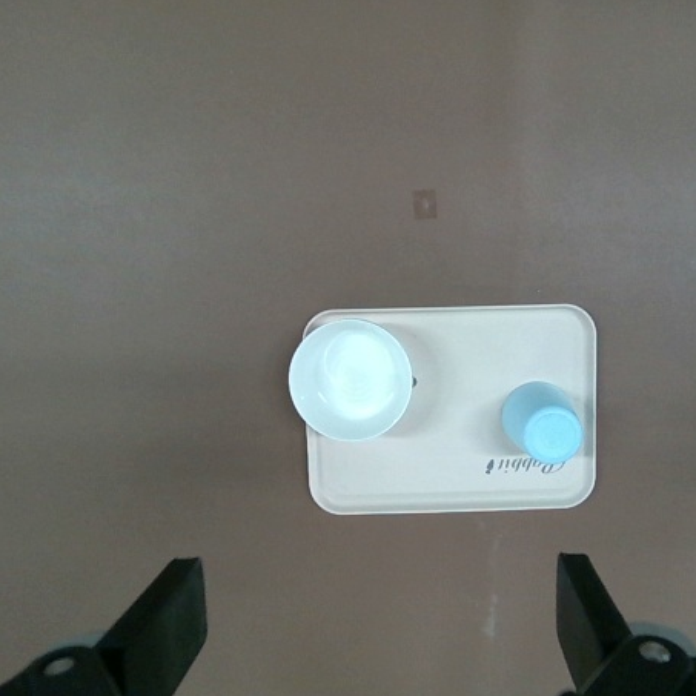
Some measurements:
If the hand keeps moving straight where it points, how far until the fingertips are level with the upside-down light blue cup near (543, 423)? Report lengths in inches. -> 14.4
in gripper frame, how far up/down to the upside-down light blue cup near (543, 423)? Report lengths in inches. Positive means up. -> -1.7
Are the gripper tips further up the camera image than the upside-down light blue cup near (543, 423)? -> no
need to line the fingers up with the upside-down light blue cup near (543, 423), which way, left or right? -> right
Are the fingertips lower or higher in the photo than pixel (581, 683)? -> higher
